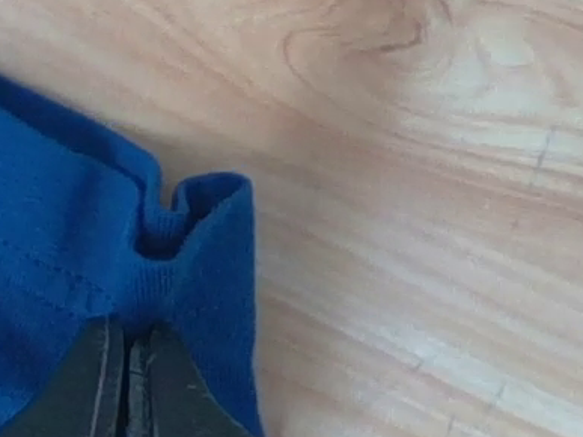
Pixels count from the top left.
Q: Camera distance of the spot at pixel (470,267)? Use inches. Round it. Return JSON.
A: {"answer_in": 7}
Q: How far is the spot at pixel (354,383) to the spot at pixel (470,267)? Use inches. Round it. Return JSON.
A: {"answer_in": 1}
Q: The spot at pixel (372,39) — depth? Use inches. Round it. Return JSON.
A: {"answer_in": 6}
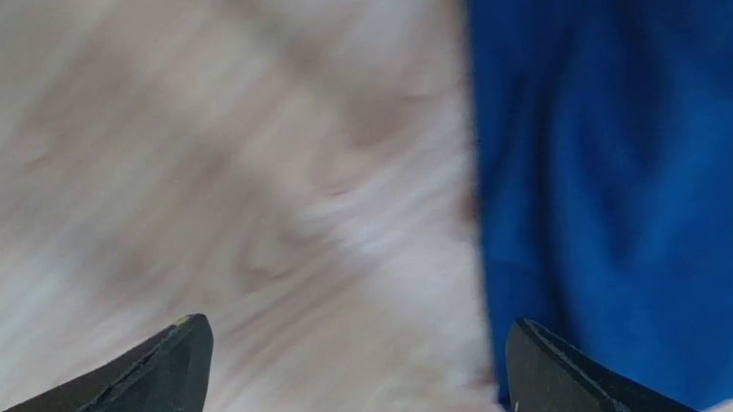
Q: Camera distance of the spot at pixel (134,203)? Use inches. Round it. Return JSON.
A: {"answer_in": 7}
Q: How far is the spot at pixel (534,295) to the spot at pixel (324,124)? Use inches. Round it. Return JSON.
A: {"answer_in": 4}
Q: The spot at pixel (534,295) — depth? Use inches. Round it. Return JSON.
A: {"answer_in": 9}
